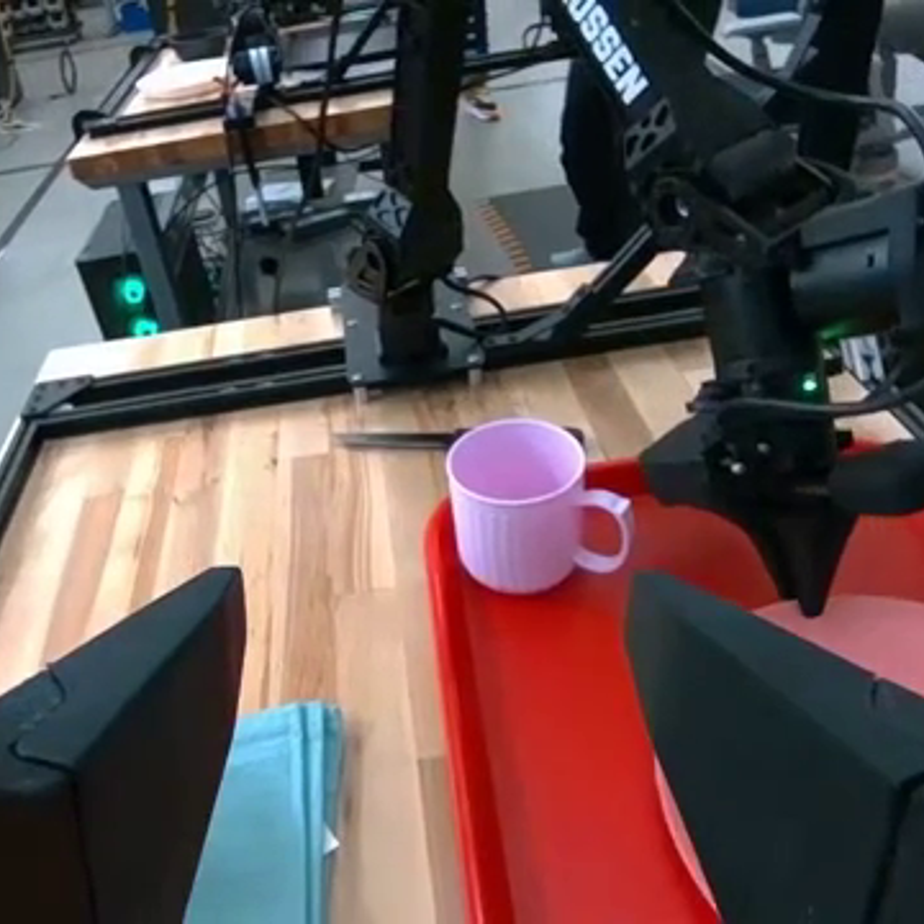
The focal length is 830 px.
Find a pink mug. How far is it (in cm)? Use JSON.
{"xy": [517, 460], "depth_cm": 57.8}
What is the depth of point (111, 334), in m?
2.36
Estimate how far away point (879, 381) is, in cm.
67.3
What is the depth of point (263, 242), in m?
2.56
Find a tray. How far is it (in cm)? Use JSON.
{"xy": [563, 832], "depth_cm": 43.1}
